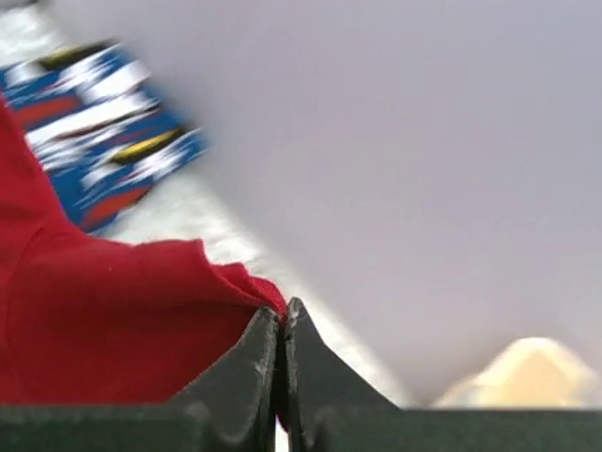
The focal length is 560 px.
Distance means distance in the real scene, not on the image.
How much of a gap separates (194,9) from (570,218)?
482 mm

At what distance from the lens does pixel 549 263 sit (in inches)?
21.61

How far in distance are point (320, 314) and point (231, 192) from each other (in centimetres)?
20.8

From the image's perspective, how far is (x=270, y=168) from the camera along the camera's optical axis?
2.332ft

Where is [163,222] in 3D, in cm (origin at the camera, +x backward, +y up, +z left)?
(-69.9, 0.4, 17.4)

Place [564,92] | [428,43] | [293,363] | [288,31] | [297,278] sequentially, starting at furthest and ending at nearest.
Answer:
[297,278], [288,31], [428,43], [564,92], [293,363]

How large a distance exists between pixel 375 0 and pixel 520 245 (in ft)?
0.916

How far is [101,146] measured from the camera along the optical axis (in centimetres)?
67.0

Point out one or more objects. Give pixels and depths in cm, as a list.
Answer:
- basket (527, 373): 58.7 cm

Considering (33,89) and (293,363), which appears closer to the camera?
(293,363)

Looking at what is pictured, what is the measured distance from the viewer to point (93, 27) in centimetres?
79.6

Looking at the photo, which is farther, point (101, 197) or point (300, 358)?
point (101, 197)

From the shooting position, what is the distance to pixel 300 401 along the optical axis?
0.081 m

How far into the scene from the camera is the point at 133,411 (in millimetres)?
34

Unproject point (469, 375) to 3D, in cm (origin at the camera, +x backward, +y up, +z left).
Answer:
(-66.6, -17.9, -20.2)

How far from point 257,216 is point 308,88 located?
0.208m

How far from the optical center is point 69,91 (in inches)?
27.62

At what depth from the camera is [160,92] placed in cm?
76.0
